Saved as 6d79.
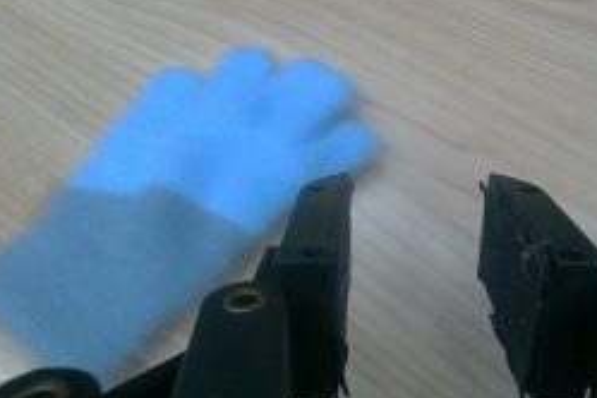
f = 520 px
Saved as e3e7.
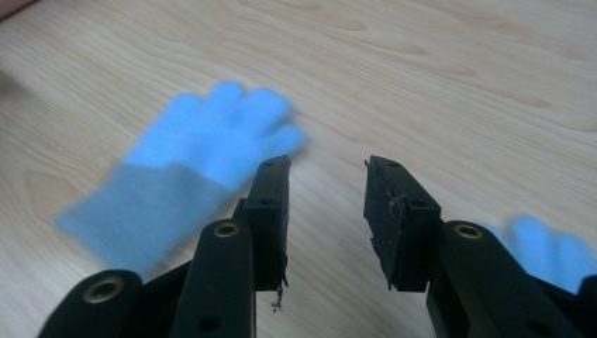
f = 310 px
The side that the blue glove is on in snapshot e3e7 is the left.
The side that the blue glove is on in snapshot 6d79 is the left.
